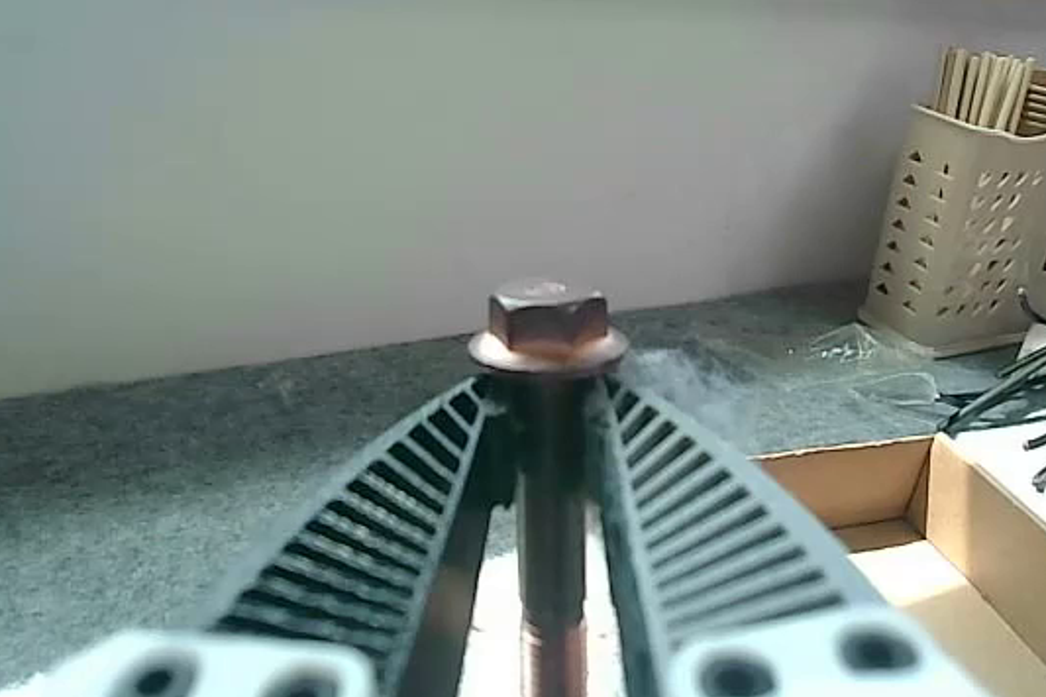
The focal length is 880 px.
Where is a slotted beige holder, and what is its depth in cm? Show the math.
Location: (993, 209)
Endpoints: (954, 355), (1017, 136)
Size in the image = √((1017 - 954)² + (355 - 136)²) = 228 px
Real size ≈ 15.4 cm
Distance = focal length × real size / size in the image = 880 × 15.4 / 228 = 59.4 cm
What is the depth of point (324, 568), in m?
0.092
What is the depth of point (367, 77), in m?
0.456
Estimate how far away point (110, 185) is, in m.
0.421
